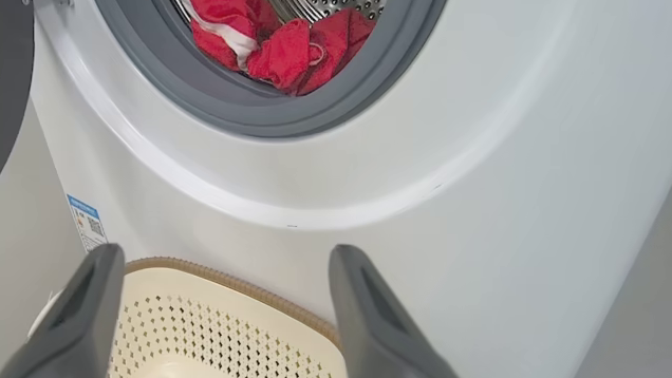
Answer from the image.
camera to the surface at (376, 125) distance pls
0.396 m

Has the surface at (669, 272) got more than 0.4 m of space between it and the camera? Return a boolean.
true

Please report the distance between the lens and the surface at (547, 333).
0.388 m

